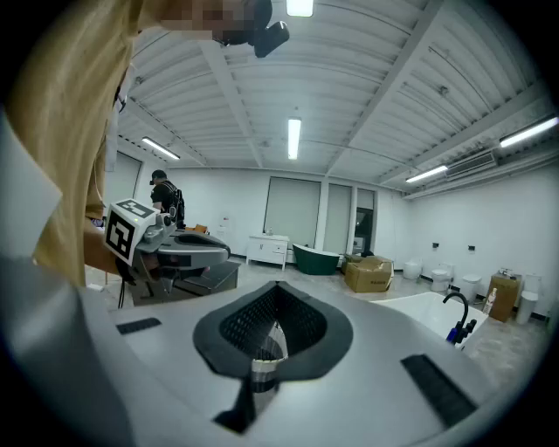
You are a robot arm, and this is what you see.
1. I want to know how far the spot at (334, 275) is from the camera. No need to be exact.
3.1 m
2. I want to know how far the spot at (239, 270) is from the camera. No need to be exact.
2.9 m
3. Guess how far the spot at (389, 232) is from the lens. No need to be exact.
3.5 m
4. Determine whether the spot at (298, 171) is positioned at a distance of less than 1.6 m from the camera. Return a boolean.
False
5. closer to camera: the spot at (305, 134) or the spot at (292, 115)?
The spot at (292, 115)
